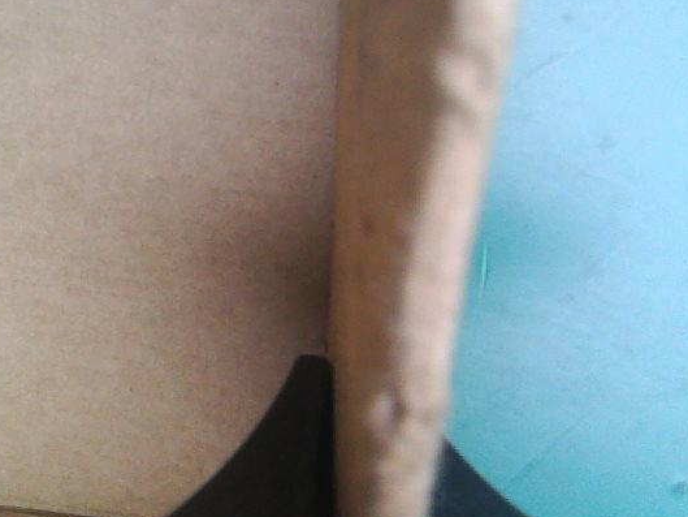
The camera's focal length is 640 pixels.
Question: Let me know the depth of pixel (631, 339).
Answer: 15.4 cm.

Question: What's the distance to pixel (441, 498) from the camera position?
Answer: 7.6 cm.

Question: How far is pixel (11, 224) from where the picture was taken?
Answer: 14.7 cm.

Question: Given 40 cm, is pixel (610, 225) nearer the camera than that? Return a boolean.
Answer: True

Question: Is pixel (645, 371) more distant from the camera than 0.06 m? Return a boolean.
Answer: True

